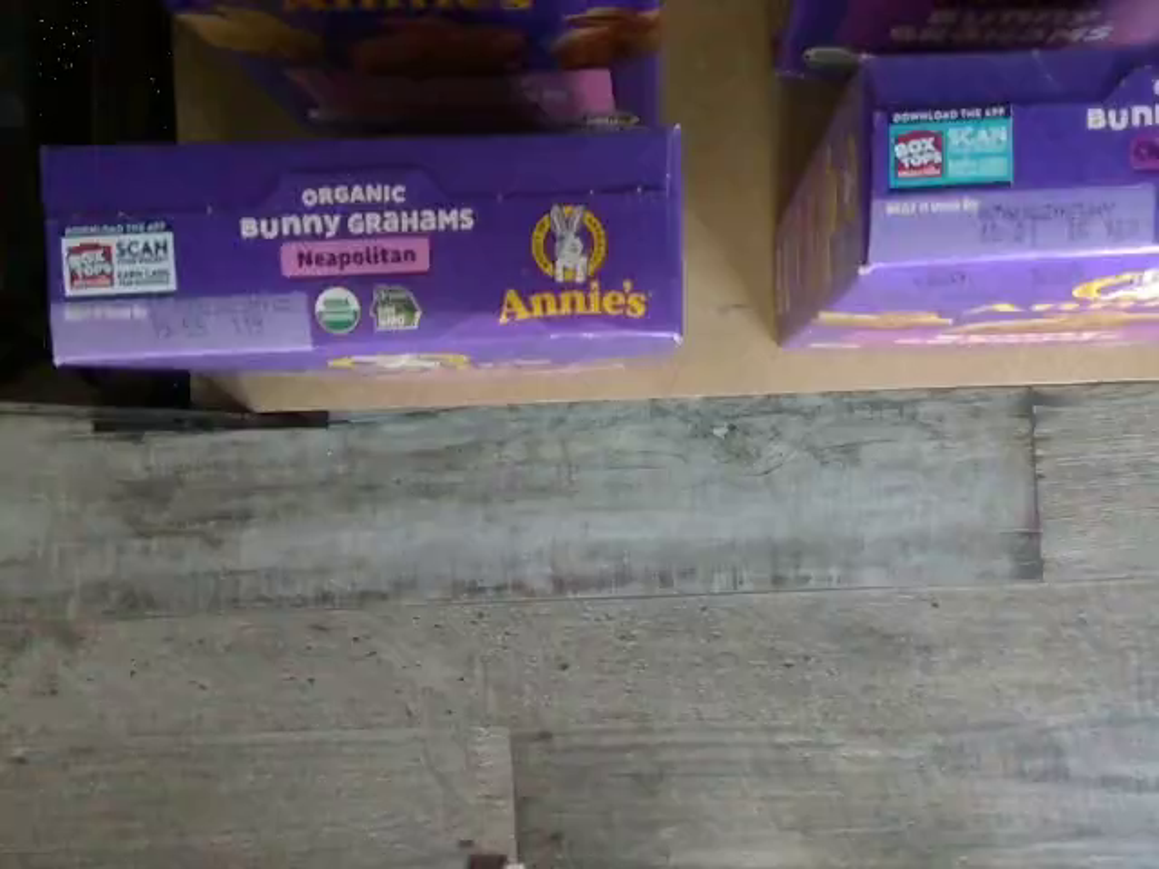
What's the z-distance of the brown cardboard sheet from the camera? ~16.7 in
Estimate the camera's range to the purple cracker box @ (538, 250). ~9.0 in
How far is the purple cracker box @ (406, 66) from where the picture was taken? ~13.3 in
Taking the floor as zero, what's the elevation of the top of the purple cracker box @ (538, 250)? ~10.8 in
